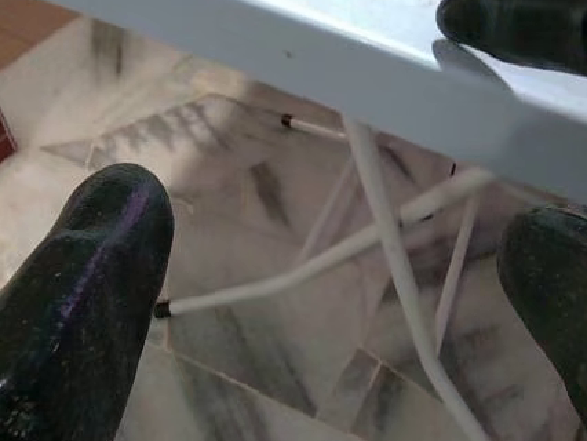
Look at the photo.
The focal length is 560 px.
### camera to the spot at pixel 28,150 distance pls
~1058 mm.

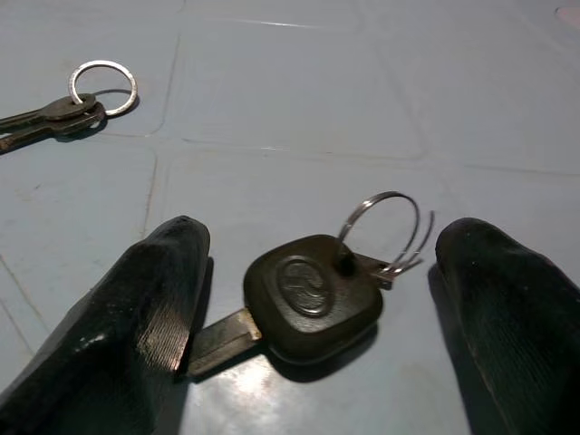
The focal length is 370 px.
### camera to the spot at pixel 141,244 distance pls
~77 mm.

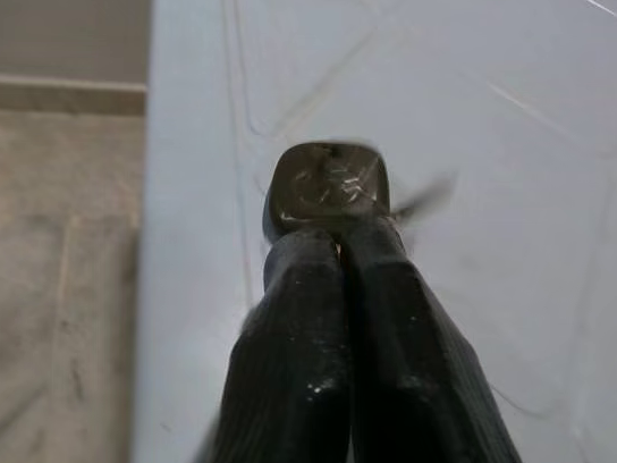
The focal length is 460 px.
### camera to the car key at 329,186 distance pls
~124 mm.

